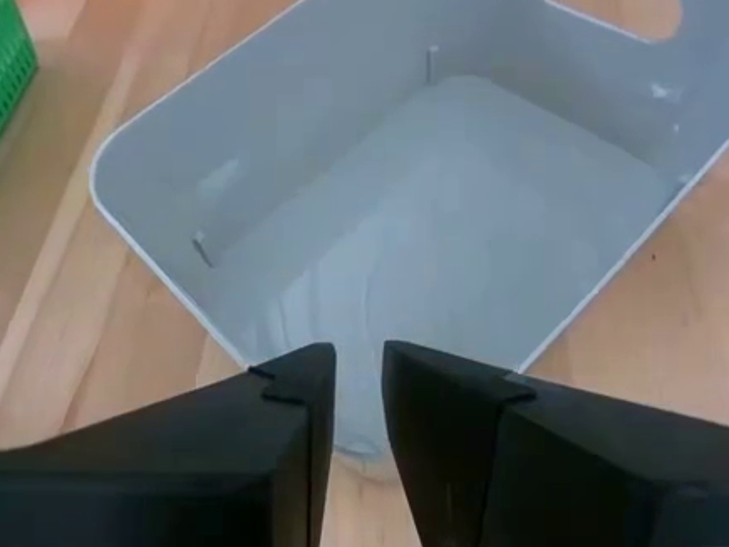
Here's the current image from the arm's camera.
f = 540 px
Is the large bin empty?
Yes, there is nothing inside the bin.
What is the distance between the camera and the spot at (468, 311) (mm)? Digits only.
223
How far are the loose light grey basket at (438, 192) and the spot at (404, 329) from each other (mm)? Digits only.
72
Straight-line distance, the spot at (491, 294) to the spot at (290, 217) (mm)? Digits only.
97
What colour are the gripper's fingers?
Black
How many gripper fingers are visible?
Two fingers
